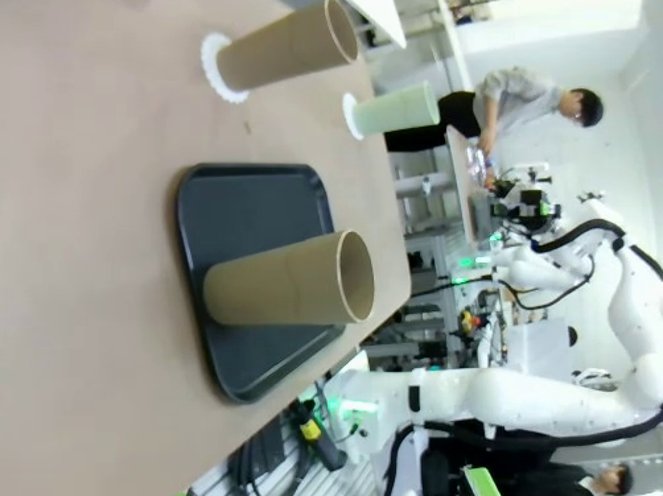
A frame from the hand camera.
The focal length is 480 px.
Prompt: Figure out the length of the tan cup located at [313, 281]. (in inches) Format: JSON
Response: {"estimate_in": 6.7}

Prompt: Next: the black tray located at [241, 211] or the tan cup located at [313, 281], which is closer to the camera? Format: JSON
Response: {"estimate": "tan cup"}

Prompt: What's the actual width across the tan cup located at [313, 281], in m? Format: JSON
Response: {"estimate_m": 0.071}

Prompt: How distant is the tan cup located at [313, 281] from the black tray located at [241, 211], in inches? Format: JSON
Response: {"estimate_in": 7.5}

